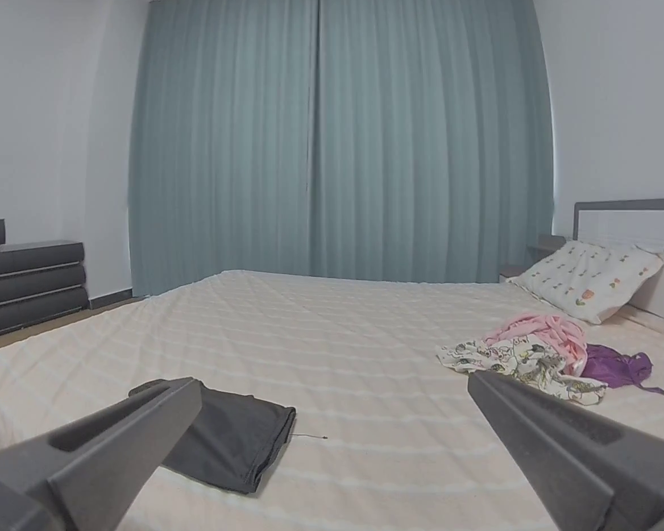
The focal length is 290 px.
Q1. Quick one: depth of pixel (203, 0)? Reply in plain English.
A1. I'd estimate 1.82 m.

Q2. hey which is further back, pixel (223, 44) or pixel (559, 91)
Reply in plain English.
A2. That's pixel (223, 44).

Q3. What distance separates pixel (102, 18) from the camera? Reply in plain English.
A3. Depth: 1.56 m.

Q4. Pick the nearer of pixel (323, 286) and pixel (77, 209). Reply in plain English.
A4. Pixel (323, 286) is in front.

